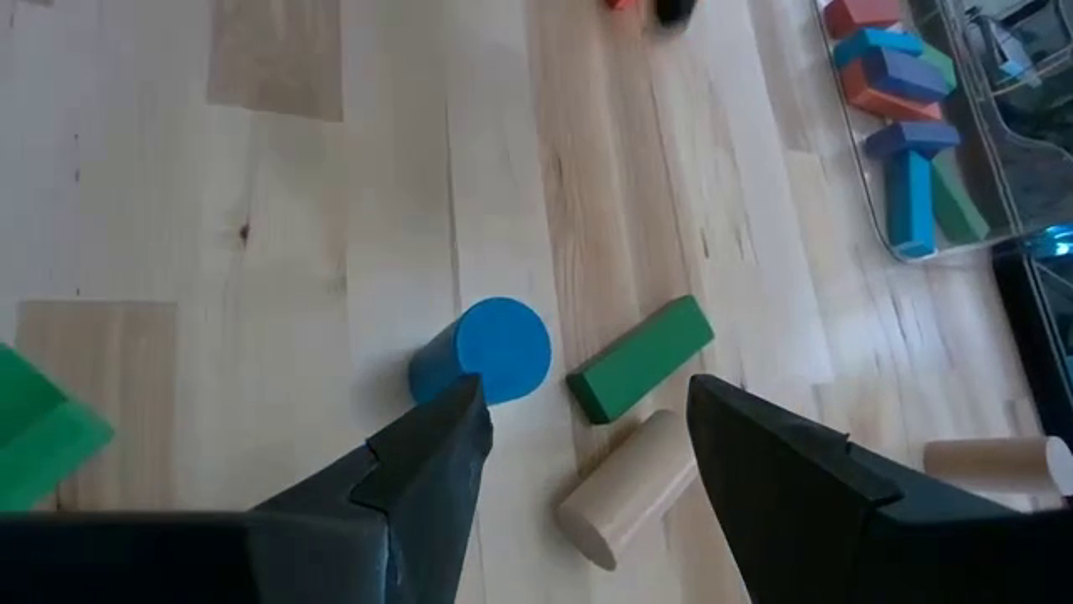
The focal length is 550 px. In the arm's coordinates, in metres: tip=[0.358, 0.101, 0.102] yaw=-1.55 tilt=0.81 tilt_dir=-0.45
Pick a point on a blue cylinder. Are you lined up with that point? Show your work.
Blue cylinder: pixel (487, 356)
Spot straight below the gripper: (451, 443)
Gap right in the image ~ -0.009 m (measured in the arm's xy plane; from this camera angle, the point appears right of the landing spot)
Gap up in the image ~ 0.017 m
Image right, in the arm's axes = (cos(yaw), sin(yaw)) = (cos(-1.55), sin(-1.55)) = (0.021, -1.000)
Image up, in the arm's axes = (-sin(yaw), cos(yaw)) = (1.000, 0.021)
Move = gap right * image right + gap up * image up = -0.009 * (0.021, -1.000) + 0.017 * (1.000, 0.021) = (0.017, 0.009) m
Target = tip + move = (0.358, 0.101) + (0.017, 0.009) = (0.375, 0.110) m
Distance to move = sqrt(0.017**2 + 0.009**2) = 0.019 m
Lined up (within 0.02 m)? 0.019 < 0.02, so yes
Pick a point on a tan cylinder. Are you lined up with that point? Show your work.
Tan cylinder: pixel (626, 487)
Spot straight below the gripper: (451, 443)
Gap right in the image ~ 0.061 m
Gap up in the image ~ -0.015 m
Image right, in the arm's axes = (cos(yaw), sin(yaw)) = (cos(-1.55), sin(-1.55)) = (0.021, -1.000)
Image up, in the arm's axes = (-sin(yaw), cos(yaw)) = (1.000, 0.021)
Move = gap right * image right + gap up * image up = 0.061 * (0.021, -1.000) + (-0.015) * (1.000, 0.021) = (-0.014, -0.061) m
Target = tip + move = (0.358, 0.101) + (-0.014, -0.061) = (0.344, 0.040) m
Distance to move = sqrt((-0.014)**2 + (-0.061)**2) = 0.063 m
Lined up (within 0.02 m)? 0.063 >= 0.02, so no
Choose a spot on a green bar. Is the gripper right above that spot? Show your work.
Green bar: pixel (639, 356)
Spot straight below the gripper: (451, 443)
Gap right in the image ~ 0.076 m
Gap up in the image ~ 0.038 m
Image right, in the arm's axes = (cos(yaw), sin(yaw)) = (cos(-1.55), sin(-1.55)) = (0.021, -1.000)
Image up, in the arm's axes = (-sin(yaw), cos(yaw)) = (1.000, 0.021)
Move = gap right * image right + gap up * image up = 0.076 * (0.021, -1.000) + 0.038 * (1.000, 0.021) = (0.040, -0.075) m
Target = tip + move = (0.358, 0.101) + (0.040, -0.075) = (0.398, 0.026) m
Distance to move = sqrt(0.040**2 + (-0.075)**2) = 0.085 m
Lined up (within 0.02 m)? 0.085 >= 0.02, so no
